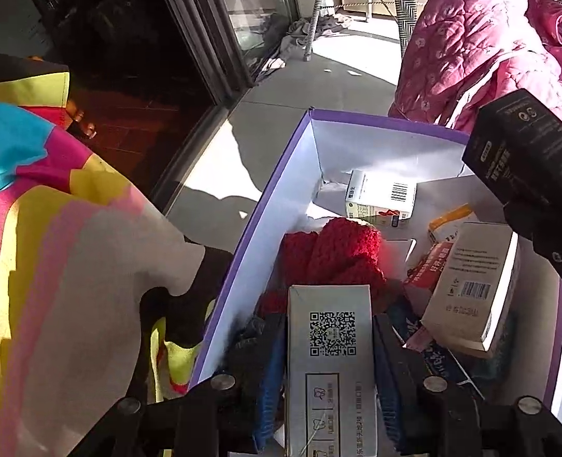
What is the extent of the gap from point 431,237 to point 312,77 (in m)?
1.049

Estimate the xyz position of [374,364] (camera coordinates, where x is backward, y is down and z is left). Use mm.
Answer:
(-96, 45, -30)

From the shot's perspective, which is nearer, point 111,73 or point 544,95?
point 544,95

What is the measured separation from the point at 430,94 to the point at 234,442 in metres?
0.531

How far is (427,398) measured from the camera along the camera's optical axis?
0.065 metres

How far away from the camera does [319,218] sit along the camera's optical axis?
1.077 feet

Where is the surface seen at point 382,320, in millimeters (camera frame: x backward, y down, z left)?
(-102, 32, -34)

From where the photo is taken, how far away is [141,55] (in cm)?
162.3

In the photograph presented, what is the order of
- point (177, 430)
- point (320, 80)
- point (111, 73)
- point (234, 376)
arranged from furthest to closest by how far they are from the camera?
1. point (111, 73)
2. point (320, 80)
3. point (234, 376)
4. point (177, 430)

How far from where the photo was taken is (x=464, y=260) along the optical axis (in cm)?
19.9

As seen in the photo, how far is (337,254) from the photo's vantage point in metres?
0.259

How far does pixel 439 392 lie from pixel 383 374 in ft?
0.074

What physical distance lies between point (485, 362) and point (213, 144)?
1.039 metres

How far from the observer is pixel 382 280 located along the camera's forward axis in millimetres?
244

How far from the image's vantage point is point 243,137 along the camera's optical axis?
41.77 inches

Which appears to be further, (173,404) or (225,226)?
(225,226)

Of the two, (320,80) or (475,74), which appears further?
(320,80)

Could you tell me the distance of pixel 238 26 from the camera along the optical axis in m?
1.085

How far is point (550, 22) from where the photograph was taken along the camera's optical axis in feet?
1.244

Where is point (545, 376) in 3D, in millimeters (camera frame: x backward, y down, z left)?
(-142, 100, -174)

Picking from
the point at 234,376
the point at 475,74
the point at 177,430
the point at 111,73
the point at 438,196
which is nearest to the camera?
the point at 177,430

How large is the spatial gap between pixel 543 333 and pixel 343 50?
1.317 metres

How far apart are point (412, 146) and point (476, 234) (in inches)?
4.29
